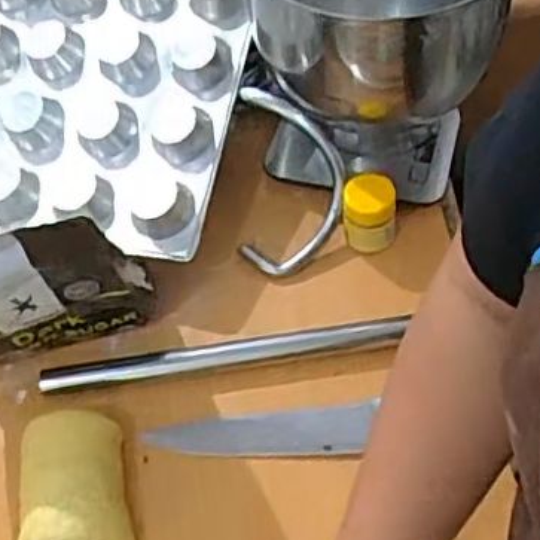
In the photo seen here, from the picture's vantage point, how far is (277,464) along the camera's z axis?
0.655 m

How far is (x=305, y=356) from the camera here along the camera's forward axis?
68.9 centimetres

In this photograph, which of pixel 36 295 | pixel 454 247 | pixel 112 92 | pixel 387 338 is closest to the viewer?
pixel 454 247

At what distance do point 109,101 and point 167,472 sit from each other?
0.328m

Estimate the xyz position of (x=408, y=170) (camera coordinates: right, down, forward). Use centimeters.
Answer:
(12.9, -9.3, 77.2)

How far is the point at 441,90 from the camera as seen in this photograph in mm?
702

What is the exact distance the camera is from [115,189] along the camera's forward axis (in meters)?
0.741

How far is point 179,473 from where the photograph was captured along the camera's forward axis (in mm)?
662

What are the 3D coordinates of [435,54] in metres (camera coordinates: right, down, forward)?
(0.141, -0.184, 0.699)

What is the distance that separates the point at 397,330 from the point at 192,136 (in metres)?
0.243

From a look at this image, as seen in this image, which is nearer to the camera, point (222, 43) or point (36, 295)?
point (36, 295)

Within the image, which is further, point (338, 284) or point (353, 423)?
point (338, 284)

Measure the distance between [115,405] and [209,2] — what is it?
14.48 inches

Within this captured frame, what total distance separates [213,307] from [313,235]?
4.43 inches

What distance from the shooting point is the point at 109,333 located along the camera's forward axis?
2.329ft

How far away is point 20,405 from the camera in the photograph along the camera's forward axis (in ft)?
2.327

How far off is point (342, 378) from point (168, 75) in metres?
0.310

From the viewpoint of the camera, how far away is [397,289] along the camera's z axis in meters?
0.720

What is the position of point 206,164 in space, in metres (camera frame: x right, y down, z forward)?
(-0.055, -0.092, 0.722)

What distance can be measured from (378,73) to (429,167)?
113 mm

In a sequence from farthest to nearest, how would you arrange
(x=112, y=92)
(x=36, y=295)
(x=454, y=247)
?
(x=112, y=92) → (x=36, y=295) → (x=454, y=247)

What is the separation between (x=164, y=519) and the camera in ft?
2.121

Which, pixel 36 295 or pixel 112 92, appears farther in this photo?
pixel 112 92
